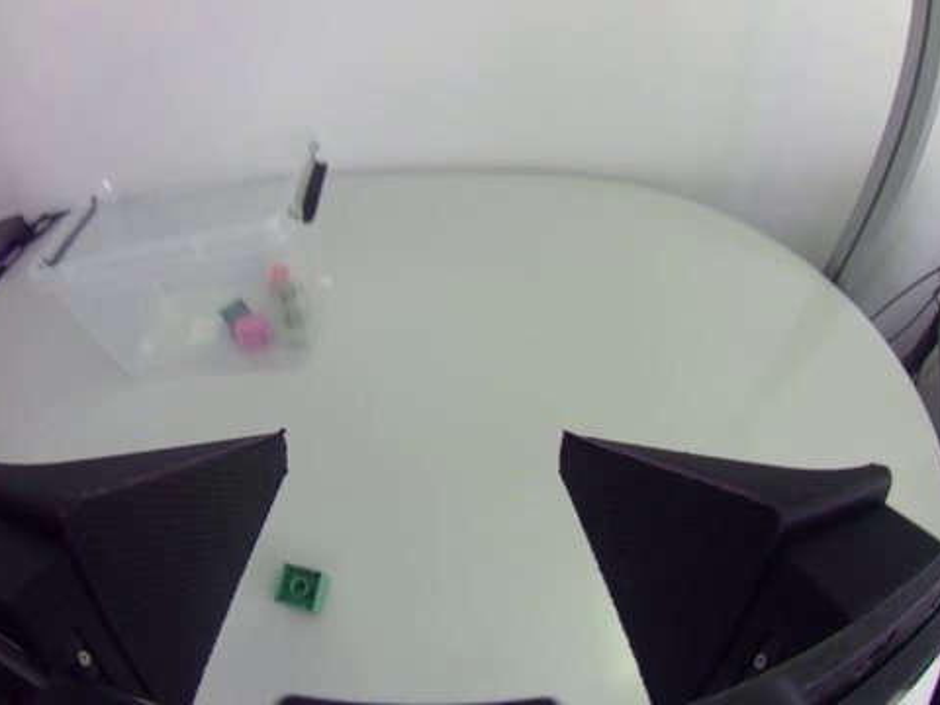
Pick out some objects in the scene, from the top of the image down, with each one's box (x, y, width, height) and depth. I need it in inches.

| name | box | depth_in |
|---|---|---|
| clear plastic box | [29, 141, 298, 235] | 12.6 |
| pink toy block | [231, 313, 41, 39] | 15.7 |
| green toy brick | [274, 564, 55, 49] | 10.8 |

